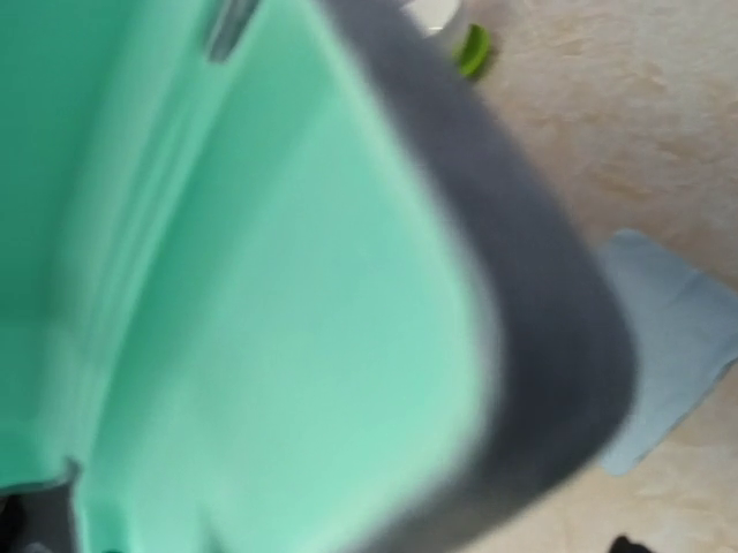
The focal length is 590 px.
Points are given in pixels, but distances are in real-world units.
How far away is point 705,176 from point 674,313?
116 millimetres

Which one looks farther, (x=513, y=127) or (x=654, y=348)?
(x=513, y=127)

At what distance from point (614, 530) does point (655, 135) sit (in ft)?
1.013

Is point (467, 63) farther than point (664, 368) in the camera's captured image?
Yes

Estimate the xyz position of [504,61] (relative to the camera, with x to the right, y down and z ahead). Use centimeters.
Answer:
(15.8, -24.2, 62.8)

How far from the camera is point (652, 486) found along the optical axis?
0.307 metres

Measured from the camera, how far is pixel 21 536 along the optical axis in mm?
699

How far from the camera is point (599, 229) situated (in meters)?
0.429

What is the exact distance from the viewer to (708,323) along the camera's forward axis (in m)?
0.336

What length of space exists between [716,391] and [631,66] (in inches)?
12.85

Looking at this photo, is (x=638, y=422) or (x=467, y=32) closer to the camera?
(x=638, y=422)

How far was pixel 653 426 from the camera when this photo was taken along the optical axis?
0.325 m

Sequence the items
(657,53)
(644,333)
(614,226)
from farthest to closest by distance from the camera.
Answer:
(657,53) → (614,226) → (644,333)

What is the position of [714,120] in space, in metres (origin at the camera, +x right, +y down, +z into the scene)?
(0.275, -0.123, 0.412)

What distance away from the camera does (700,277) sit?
0.356 meters

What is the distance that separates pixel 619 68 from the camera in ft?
1.669

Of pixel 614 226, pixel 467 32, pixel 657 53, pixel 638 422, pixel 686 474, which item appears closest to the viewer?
pixel 686 474

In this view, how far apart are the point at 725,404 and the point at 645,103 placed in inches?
10.96

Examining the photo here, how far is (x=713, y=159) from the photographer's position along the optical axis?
15.59 inches

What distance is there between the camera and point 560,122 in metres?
0.518

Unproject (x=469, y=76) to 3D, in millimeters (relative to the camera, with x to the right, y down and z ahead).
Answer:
(123, -230, 651)

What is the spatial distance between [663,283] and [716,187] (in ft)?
0.285

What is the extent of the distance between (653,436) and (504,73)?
1.419 feet
